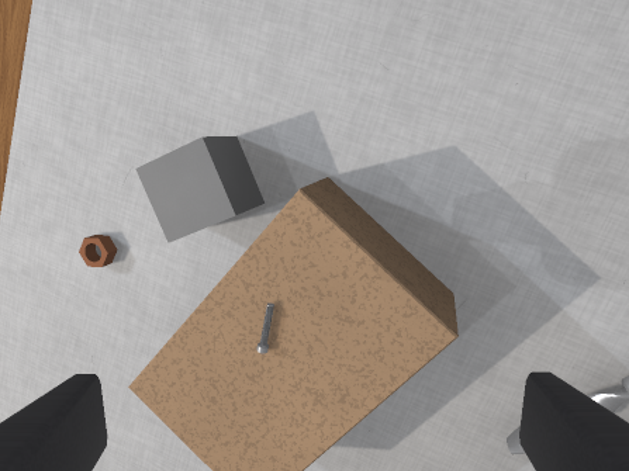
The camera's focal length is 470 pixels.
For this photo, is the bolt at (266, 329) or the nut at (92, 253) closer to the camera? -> bolt
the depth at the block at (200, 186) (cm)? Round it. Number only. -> 20
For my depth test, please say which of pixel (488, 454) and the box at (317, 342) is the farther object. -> pixel (488, 454)
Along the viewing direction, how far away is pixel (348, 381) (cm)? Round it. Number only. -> 19
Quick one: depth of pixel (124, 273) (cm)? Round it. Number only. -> 26
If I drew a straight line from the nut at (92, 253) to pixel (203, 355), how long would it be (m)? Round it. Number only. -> 0.10
